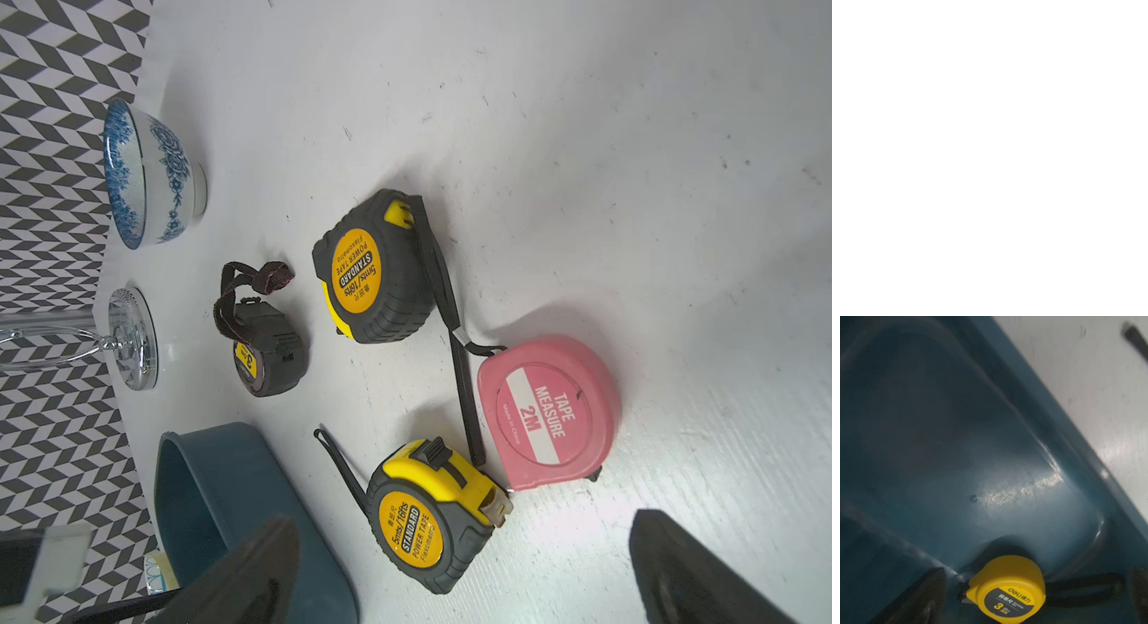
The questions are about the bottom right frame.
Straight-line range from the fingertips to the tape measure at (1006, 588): 72 millimeters.
